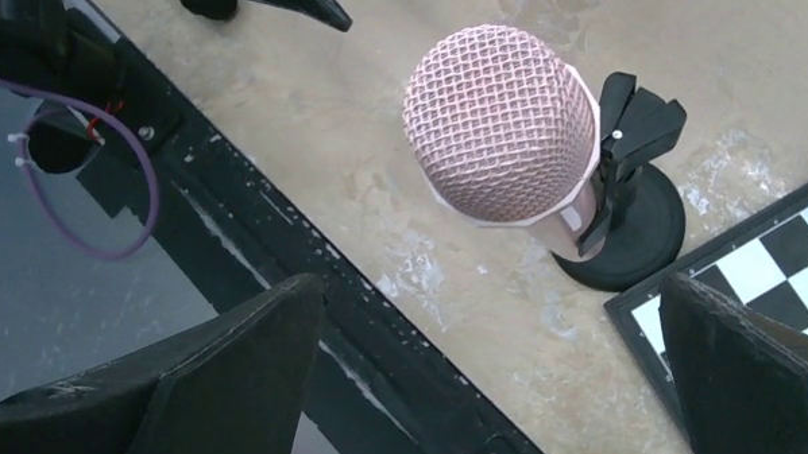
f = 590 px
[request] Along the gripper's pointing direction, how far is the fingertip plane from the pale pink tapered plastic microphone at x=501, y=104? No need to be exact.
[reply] around 2 centimeters
